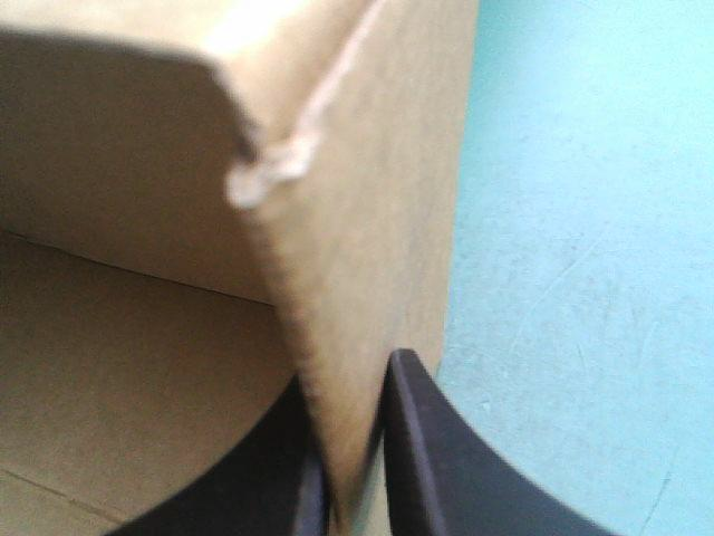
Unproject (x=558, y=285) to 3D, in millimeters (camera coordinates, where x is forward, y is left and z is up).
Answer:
(256, -94, -20)

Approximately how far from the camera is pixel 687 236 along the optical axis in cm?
26.5

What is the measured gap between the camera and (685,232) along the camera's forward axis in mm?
267

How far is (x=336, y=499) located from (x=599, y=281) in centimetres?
20.5

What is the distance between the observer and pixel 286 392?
9.7 centimetres

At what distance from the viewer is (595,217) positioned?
277mm

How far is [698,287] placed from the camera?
0.817 ft

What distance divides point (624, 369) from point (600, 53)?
0.215 meters

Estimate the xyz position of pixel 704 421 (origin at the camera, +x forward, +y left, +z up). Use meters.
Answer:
(0.215, -0.135, -0.070)

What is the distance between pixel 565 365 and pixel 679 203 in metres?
0.111

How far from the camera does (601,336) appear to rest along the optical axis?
0.785ft

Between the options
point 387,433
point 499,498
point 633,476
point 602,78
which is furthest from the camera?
point 602,78

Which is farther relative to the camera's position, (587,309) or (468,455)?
(587,309)

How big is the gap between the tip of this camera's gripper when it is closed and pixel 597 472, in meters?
0.135

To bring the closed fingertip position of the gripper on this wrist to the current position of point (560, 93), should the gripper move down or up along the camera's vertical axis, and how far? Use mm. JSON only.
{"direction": "up", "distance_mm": 121}

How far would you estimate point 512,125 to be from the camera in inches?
12.67

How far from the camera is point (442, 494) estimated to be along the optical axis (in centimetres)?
6.8

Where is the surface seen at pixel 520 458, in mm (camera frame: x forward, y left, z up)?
(213, -63, -83)

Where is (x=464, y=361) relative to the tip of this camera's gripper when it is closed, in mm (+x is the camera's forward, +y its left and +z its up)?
(116, -46, -19)

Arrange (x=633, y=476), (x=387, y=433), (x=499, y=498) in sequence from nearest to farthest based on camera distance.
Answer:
(x=499, y=498)
(x=387, y=433)
(x=633, y=476)

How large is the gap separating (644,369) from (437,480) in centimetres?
19.3

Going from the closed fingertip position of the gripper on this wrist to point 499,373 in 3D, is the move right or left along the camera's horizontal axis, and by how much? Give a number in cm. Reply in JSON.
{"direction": "right", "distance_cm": 5.9}

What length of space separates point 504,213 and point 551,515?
23.2 cm

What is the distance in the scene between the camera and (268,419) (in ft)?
0.288

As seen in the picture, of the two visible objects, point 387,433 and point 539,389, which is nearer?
point 387,433

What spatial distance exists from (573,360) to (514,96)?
0.172 meters
